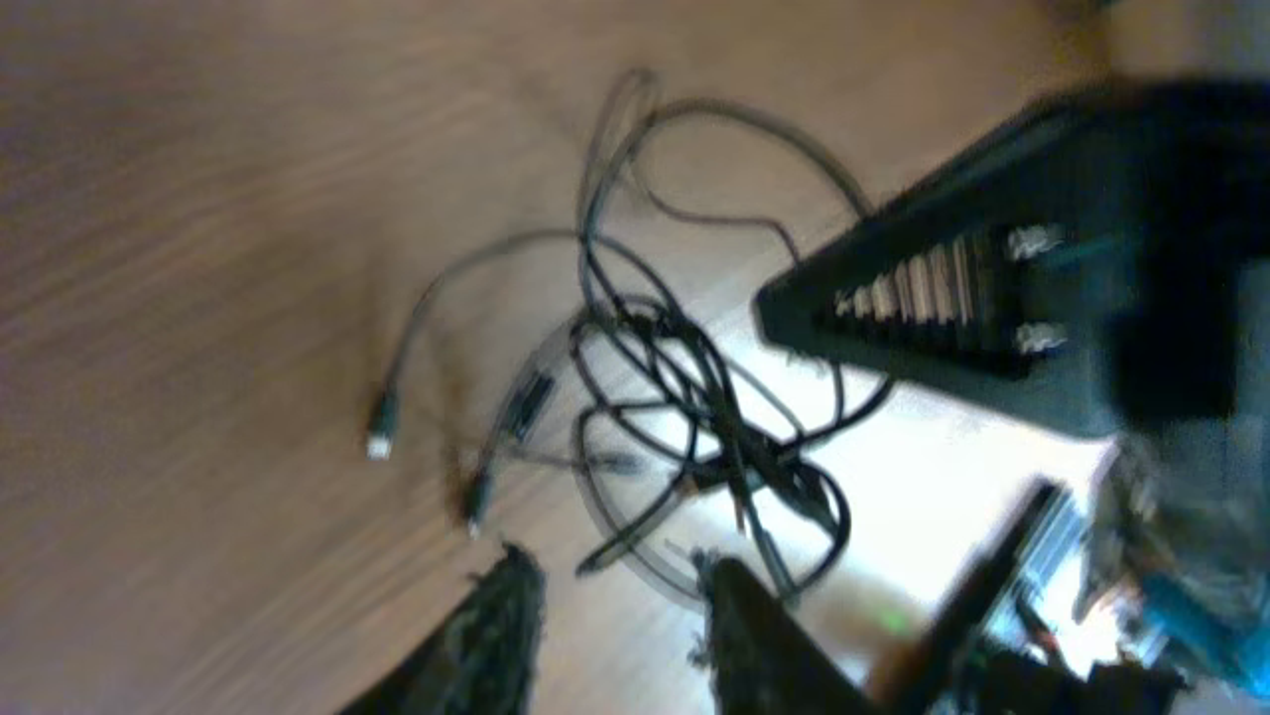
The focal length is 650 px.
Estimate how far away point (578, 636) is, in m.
0.342
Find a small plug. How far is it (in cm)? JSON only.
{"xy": [381, 429], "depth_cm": 28.7}
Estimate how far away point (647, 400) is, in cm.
36.0
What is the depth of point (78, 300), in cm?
23.3
